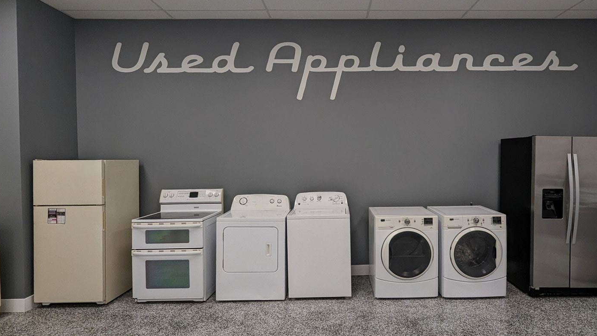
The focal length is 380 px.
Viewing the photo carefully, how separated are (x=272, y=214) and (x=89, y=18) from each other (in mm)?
2839

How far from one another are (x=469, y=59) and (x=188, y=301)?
3713 mm

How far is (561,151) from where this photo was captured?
318 centimetres

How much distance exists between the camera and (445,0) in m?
3.42

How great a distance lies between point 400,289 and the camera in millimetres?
3445

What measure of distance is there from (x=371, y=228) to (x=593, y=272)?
203 centimetres

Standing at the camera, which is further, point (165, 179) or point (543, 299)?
point (165, 179)

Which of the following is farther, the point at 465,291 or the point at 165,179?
the point at 165,179

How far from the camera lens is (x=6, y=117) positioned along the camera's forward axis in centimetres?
351

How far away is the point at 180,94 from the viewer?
4.23 m

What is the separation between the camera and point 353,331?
2894 mm

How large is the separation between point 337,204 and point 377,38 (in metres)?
1.82

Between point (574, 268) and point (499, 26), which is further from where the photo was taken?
point (499, 26)

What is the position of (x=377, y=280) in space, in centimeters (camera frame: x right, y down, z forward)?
(73, 102, 346)

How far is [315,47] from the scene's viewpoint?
13.4 feet

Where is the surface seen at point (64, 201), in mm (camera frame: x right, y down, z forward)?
(-2001, 284, 3562)

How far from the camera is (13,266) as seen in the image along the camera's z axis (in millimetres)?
3587

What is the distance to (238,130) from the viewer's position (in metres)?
4.21

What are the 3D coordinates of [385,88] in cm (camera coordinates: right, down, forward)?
(95, -86, 405)

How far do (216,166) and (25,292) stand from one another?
192 cm

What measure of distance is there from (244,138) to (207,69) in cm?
83
